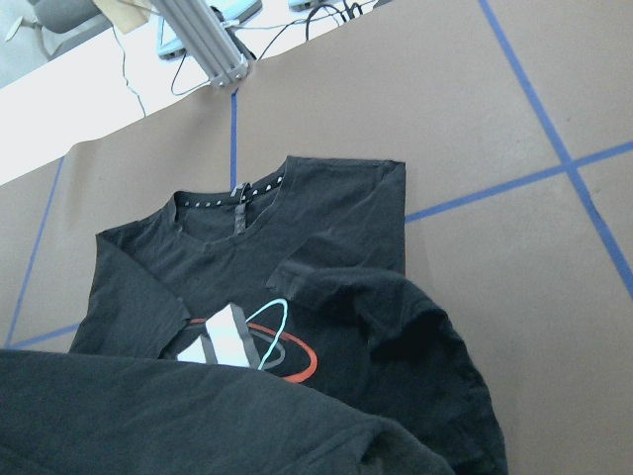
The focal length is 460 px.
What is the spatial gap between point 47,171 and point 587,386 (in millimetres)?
958

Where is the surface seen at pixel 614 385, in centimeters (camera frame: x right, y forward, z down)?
(23.2, 35.5, 11.7)

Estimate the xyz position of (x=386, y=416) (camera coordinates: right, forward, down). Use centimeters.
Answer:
(6.2, 41.5, 16.3)

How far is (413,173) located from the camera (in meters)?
0.538

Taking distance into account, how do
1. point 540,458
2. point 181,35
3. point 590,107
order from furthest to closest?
point 181,35 > point 590,107 > point 540,458

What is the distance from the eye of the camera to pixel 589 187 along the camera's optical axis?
1.451ft

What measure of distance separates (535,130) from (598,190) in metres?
0.100

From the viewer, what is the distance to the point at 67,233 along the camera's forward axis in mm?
774

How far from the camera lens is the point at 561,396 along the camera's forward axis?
1.203ft

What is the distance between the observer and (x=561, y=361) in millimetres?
379

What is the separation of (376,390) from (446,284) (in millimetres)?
124

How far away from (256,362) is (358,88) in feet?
1.317

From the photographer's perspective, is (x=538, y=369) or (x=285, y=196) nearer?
(x=538, y=369)

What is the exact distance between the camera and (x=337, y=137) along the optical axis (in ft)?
2.042

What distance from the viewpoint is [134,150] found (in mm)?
814

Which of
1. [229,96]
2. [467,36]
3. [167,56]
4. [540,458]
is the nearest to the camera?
[540,458]

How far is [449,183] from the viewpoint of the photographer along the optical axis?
511 mm

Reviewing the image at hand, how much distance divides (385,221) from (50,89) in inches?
51.31

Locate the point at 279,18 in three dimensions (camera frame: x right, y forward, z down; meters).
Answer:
(-0.087, 1.039, -0.495)

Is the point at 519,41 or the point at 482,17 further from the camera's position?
the point at 482,17

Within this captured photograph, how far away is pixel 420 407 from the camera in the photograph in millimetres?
405

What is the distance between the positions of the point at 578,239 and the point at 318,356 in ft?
0.895
